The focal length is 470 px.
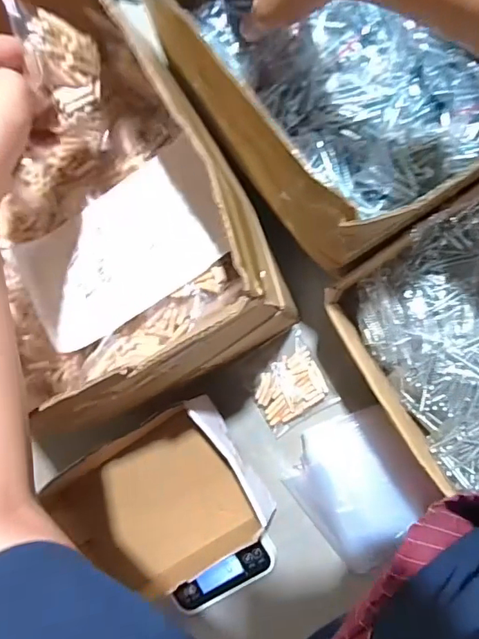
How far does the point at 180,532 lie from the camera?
21.62 inches

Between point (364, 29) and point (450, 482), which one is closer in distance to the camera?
point (450, 482)

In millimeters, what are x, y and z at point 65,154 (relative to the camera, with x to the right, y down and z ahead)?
(-181, -172, 550)

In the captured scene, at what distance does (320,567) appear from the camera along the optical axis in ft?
1.771

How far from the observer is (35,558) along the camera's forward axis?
0.848ft

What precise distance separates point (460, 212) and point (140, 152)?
0.314 meters

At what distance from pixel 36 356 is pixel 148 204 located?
19.0 centimetres

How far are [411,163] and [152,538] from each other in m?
0.499

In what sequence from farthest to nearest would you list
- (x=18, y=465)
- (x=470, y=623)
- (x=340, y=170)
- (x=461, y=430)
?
(x=340, y=170) > (x=461, y=430) > (x=18, y=465) > (x=470, y=623)

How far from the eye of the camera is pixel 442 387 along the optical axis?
426 mm

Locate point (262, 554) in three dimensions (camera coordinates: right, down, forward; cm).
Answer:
(3.0, 28.5, 54.1)

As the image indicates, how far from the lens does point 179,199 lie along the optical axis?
47.1 cm

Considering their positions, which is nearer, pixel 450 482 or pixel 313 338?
pixel 450 482

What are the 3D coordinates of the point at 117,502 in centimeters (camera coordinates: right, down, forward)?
(-14.8, 22.9, 57.7)

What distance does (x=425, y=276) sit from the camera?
451 mm

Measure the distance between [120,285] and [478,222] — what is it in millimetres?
353

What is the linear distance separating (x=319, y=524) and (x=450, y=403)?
0.230 meters

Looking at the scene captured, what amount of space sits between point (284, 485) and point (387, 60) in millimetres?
486

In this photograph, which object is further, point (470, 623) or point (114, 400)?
point (114, 400)

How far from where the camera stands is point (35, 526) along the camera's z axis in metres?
0.291

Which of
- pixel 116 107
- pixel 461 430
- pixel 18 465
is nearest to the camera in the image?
pixel 18 465

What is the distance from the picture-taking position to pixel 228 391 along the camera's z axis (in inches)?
21.57

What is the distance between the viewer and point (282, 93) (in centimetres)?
51.0
